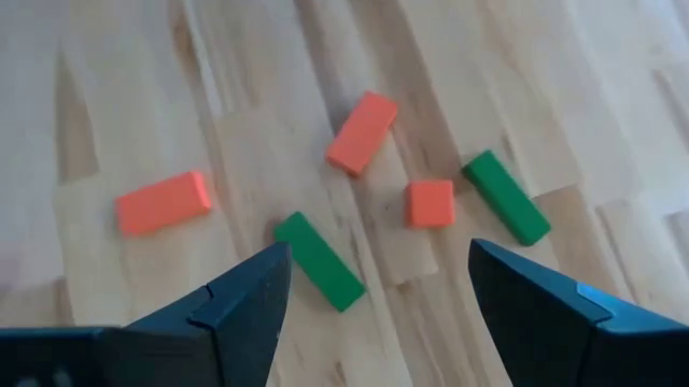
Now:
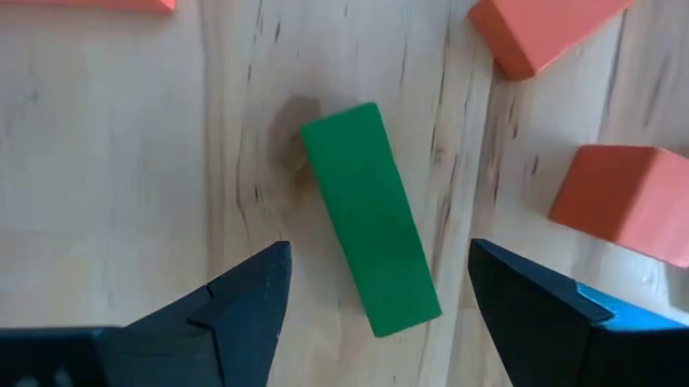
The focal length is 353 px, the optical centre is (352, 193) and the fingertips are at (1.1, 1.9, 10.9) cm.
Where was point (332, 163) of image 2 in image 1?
[290, 241]
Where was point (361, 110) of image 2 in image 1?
[293, 215]
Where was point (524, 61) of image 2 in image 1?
[353, 170]
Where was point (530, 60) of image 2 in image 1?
[354, 170]
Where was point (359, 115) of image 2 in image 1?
[293, 218]
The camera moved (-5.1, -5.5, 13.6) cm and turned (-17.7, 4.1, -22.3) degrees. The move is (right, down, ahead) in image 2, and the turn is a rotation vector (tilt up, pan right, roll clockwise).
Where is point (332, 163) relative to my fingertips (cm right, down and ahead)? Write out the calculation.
Match in image 1: (290, 241)
Lens distortion: small
Corrected for the turn = (290, 241) rotated by (17.7, -4.1, 22.3) degrees = (270, 100)
Shift in y = 100 - 163 = -63 px
Pixels from centre = 100 - 193 = -93 px
Depth = (focal length * move down - pixels from centre * move ahead) / shift = (353 * (-5.5) - (-93) * 13.6) / (-63) = (-1941.5 - (-1264.8)) / (-63) = -676.7 / (-63) = 10.7 cm
Right of the camera = (x - centre x) * depth / focal length = (332 - 352) * 10.7 / 353 = -0.6 cm
Down from the camera = (y - centre y) * depth / focal length = (163 - 193) * 10.7 / 353 = -0.9 cm
From the fingertips = (right, down, depth) - fingertips = (-0.6, -0.9, 10.7) - (1.1, 1.9, 10.9) = (-1.7, -2.8, -0.2) cm
Would the fingertips close on that exact spot? no
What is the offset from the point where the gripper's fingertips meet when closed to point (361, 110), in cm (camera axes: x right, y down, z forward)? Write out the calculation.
Match in image 1: (293, 215)
Lens distortion: small
Corrected for the turn = (293, 215) rotated by (17.7, -4.1, 22.3) degrees = (282, 75)
Shift in x = 282 - 361 = -79 px
Pixels from centre = 282 - 352 = -70 px
Depth = (focal length * move right - pixels from centre * move ahead) / shift = (353 * (-5.1) - (-70) * 13.6) / (-79) = (-1800.3 - (-952)) / (-79) = -848.3 / (-79) = 10.7 cm
Right of the camera = (x - centre x) * depth / focal length = (361 - 352) * 10.7 / 353 = 0.3 cm
Down from the camera = (y - centre y) * depth / focal length = (110 - 193) * 10.7 / 353 = -2.5 cm
From the fingertips = (right, down, depth) - fingertips = (0.3, -2.5, 10.7) - (1.1, 1.9, 10.9) = (-0.8, -4.4, -0.2) cm
Would the fingertips close on that exact spot? no
